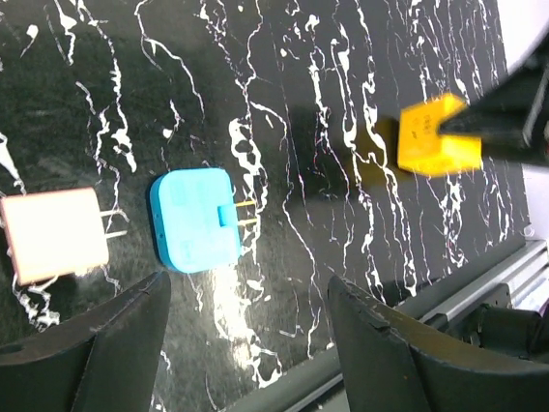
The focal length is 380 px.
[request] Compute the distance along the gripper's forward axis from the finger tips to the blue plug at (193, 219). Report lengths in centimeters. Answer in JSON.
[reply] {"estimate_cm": 8.1}
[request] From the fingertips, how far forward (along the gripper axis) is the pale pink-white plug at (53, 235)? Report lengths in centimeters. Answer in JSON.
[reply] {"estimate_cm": 3.7}
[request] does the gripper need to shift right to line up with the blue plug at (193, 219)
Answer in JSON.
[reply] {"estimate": false}
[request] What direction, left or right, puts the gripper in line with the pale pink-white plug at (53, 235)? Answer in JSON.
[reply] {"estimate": "left"}
